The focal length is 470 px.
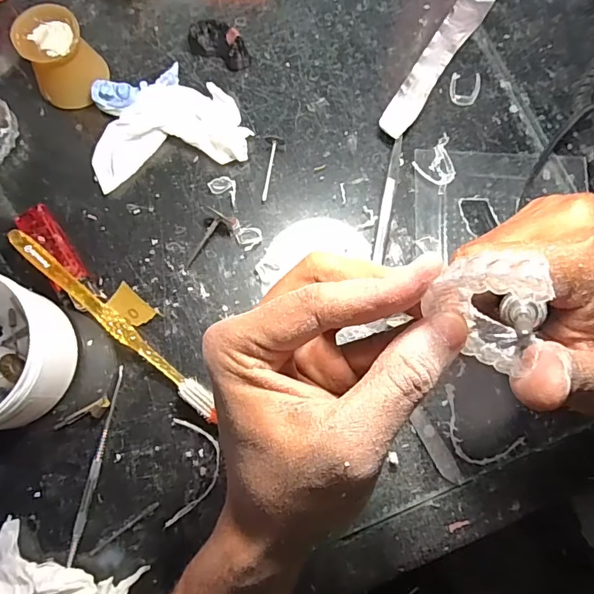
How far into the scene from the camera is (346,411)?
161 millimetres

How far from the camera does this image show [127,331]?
30.4cm

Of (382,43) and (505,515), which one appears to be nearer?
(505,515)

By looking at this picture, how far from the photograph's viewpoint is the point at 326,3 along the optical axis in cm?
38.6

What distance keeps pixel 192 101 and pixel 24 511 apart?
11.78 inches

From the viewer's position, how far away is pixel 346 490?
15.9cm

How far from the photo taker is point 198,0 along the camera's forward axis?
384 mm

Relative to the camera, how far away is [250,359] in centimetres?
17.6

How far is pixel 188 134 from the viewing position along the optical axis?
1.135ft

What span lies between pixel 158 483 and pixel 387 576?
155mm

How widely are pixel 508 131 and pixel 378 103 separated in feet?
0.333

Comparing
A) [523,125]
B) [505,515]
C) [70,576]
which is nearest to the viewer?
[70,576]

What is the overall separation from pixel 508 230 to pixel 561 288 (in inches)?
1.54

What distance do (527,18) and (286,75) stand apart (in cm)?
20.1

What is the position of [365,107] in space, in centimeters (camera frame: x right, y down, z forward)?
(5.2, -14.3, 36.4)

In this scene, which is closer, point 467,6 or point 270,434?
point 270,434

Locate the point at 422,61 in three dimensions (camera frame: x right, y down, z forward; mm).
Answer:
(97, -181, 371)

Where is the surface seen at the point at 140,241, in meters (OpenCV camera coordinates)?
(-0.111, -0.038, 0.334)

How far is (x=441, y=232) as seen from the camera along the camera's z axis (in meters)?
0.337

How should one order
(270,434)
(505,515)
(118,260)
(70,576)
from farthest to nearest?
(118,260) → (505,515) → (70,576) → (270,434)

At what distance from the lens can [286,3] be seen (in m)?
0.386

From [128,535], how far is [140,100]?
0.294 m

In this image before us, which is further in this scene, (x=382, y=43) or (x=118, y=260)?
(x=382, y=43)
